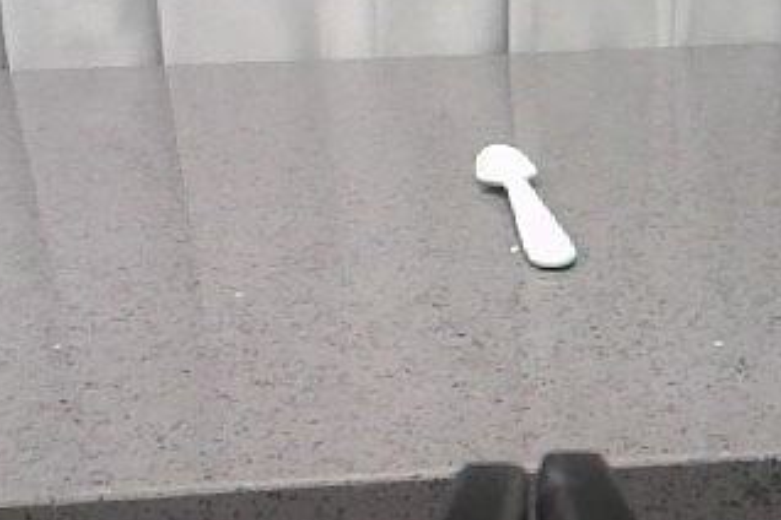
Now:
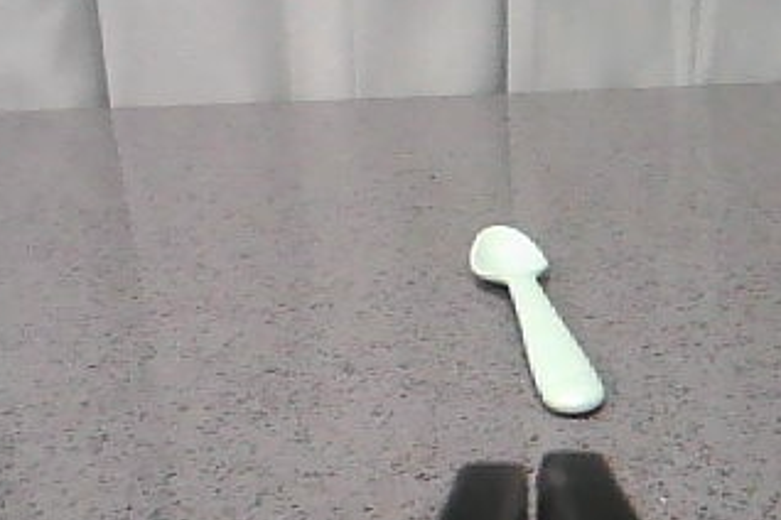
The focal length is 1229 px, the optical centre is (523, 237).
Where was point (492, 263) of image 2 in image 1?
[492, 171]
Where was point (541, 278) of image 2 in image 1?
[532, 182]
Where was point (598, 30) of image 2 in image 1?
out of view
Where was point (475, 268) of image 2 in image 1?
[479, 176]
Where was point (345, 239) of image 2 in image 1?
[372, 159]
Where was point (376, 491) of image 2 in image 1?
[402, 314]
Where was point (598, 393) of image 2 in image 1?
[572, 256]
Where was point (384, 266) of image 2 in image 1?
[405, 177]
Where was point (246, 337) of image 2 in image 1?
[297, 222]
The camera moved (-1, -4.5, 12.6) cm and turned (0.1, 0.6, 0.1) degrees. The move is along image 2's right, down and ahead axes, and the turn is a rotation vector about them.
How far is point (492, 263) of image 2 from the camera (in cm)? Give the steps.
Match in image 1: (492, 171)
Lens distortion: small
Corrected for the turn = (492, 171) rotated by (-0.1, -0.6, -0.1) degrees = (479, 173)
Disparity in y = 173 - 263 = -90 px
Pixels from centre = 173 - 237 = -64 px
Depth = (focal length * move down - pixels from centre * move ahead) / disparity = (1229 * (-4.5) - (-64) * 12.6) / (-90) = (-5530.5 - (-806.4)) / (-90) = -4724.1 / (-90) = 52.5 cm
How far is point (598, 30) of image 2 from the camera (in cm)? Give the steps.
Match in image 1: out of view, so can't triangulate
Estimated depth ≈ 86.1 cm
